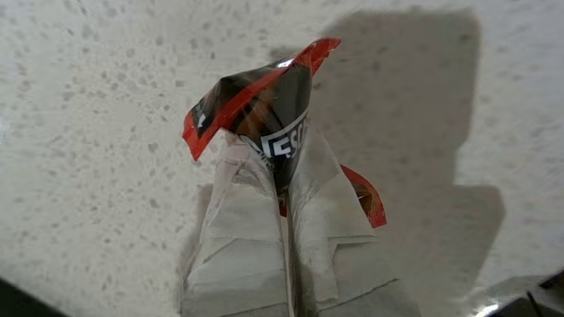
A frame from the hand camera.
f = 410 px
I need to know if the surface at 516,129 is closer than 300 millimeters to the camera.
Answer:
Yep
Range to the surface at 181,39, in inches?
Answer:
Roughly 5.6 inches.
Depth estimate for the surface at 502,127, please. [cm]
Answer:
16.7 centimeters or so.
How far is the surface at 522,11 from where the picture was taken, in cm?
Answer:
That's 15.1 centimeters.
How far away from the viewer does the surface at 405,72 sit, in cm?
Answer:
It's roughly 15.3 centimeters from the lens.
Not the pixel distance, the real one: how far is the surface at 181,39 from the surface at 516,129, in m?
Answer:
They're about 0.132 meters apart.
